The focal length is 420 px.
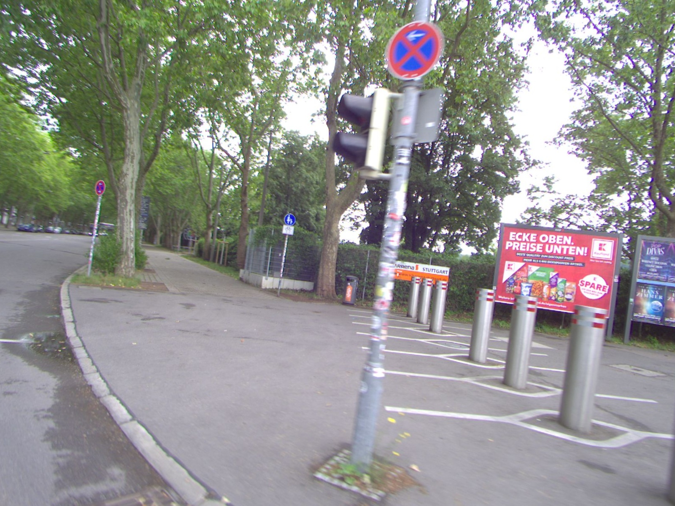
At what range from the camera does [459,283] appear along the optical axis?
16187mm

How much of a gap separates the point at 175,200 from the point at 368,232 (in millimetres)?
40877

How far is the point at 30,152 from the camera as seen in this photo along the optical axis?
174 feet

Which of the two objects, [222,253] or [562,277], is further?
[222,253]

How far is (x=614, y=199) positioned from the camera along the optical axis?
36.8m

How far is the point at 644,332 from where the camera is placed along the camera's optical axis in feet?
48.1

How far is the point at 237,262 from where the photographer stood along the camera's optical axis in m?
29.0

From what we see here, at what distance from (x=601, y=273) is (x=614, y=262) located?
1.58 ft

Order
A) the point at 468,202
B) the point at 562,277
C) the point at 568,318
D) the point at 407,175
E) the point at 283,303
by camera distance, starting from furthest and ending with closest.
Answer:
the point at 468,202 > the point at 568,318 > the point at 562,277 > the point at 283,303 > the point at 407,175

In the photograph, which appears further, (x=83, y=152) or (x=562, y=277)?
(x=83, y=152)

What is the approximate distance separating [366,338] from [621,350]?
7.84 meters

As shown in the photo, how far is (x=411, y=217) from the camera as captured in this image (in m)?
27.9

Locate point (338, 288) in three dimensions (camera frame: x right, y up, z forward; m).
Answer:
(0.05, -1.40, 17.25)

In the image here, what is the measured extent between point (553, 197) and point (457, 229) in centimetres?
907

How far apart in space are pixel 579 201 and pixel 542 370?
95.6 feet

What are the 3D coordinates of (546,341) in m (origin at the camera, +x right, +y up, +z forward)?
(5.77, -2.35, 11.35)

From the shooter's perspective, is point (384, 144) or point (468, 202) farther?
point (468, 202)

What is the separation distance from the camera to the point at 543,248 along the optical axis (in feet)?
47.0

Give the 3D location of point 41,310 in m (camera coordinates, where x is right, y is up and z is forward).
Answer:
(-5.53, -1.04, 7.80)

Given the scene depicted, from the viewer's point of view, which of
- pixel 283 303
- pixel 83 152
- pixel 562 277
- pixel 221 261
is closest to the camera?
pixel 283 303

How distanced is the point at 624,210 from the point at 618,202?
33.2 inches

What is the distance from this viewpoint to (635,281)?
44.3ft

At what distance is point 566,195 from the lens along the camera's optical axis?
108 feet
